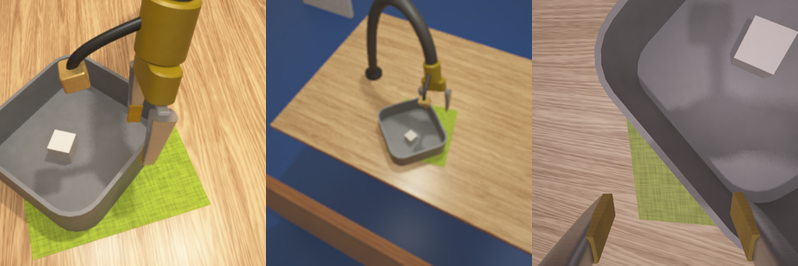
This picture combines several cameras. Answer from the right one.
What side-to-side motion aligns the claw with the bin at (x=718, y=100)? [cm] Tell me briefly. Approximately 5.6 cm right.
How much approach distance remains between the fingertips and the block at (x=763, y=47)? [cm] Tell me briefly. 7.5 cm in the pointing direction.
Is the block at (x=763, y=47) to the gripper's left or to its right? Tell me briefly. The block at (x=763, y=47)? right.
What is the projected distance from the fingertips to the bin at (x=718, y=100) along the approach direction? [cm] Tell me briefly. Around 11.2 cm to go.
